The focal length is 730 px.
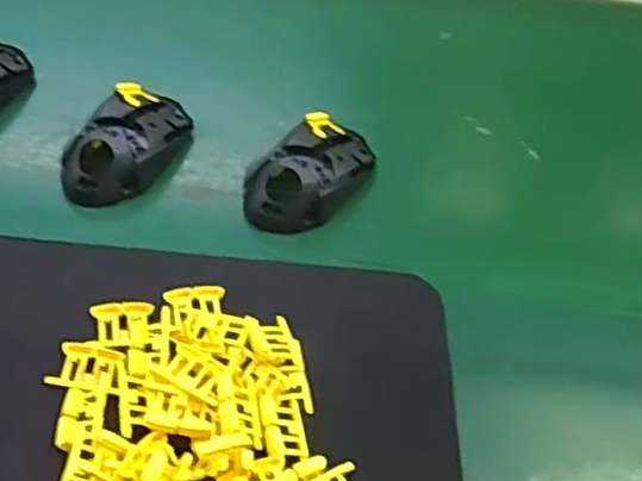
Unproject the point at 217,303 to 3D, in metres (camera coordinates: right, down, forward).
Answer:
(-0.065, 0.039, 0.452)

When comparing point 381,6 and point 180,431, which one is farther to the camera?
point 381,6

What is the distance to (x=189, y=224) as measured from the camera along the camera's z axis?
51.8 centimetres

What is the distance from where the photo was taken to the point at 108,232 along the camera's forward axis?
50.4cm

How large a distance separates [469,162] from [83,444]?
1.830ft

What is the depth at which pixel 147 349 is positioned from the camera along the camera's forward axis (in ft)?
1.387

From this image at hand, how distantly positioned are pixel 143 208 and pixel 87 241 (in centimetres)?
4.7

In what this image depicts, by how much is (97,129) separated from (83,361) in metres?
0.179

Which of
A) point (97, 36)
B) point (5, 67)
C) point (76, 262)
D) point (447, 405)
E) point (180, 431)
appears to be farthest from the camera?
point (97, 36)

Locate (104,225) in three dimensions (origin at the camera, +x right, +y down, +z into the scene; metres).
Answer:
(-0.153, -0.011, 0.507)

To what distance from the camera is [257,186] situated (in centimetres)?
51.9

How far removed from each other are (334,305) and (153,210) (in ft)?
0.492

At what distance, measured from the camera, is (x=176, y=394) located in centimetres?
40.1

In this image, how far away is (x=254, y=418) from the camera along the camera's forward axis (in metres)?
0.405

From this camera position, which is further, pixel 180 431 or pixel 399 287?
pixel 399 287

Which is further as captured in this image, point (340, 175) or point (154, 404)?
point (340, 175)

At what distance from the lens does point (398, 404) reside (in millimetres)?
452

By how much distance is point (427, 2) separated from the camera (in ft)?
2.536

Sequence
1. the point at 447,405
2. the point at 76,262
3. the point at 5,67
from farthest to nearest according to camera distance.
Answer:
the point at 5,67 > the point at 76,262 > the point at 447,405

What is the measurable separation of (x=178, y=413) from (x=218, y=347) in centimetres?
4.7

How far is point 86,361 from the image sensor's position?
0.417 meters

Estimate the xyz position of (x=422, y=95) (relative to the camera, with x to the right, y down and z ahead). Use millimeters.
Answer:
(111, -159, 811)
